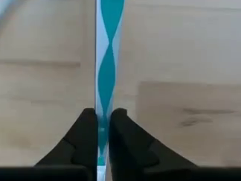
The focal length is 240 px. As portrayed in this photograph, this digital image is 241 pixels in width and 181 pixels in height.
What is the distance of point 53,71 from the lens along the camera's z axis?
12.3 cm

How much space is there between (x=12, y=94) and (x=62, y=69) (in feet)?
0.103

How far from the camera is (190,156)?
147mm

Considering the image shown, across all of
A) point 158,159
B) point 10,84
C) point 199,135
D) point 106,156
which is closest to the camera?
point 158,159

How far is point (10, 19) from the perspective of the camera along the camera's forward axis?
11.0 centimetres

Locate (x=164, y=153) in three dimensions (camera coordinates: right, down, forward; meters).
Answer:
(0.011, 0.017, 0.069)

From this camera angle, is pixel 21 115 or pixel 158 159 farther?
pixel 21 115

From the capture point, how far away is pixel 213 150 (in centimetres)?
14.8

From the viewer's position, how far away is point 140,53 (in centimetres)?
12.5

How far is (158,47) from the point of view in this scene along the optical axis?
0.124 meters

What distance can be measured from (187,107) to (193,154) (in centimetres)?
3.0

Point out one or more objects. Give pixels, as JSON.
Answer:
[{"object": "striped-handle spoon", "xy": [111, 31]}]

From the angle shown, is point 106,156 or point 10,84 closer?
point 106,156

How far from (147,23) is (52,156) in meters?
0.082

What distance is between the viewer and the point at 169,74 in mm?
130

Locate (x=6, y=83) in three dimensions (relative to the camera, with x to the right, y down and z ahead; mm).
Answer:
(-61, -3, 122)

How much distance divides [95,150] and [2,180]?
37mm

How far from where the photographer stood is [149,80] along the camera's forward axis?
0.130 metres
